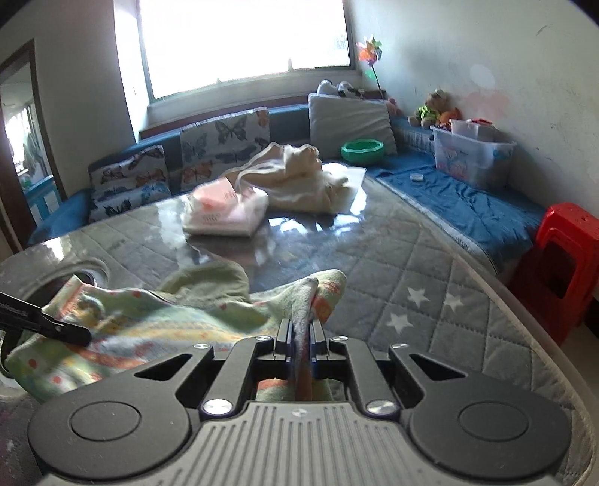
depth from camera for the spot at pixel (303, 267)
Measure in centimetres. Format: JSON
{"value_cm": 31.1}

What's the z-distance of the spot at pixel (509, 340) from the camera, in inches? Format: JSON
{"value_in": 7.3}

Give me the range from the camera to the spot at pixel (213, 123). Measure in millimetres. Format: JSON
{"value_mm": 1604}

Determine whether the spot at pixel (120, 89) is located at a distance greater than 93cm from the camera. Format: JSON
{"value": true}

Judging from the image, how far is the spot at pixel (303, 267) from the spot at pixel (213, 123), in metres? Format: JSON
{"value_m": 1.672}

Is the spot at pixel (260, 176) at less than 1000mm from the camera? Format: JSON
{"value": true}

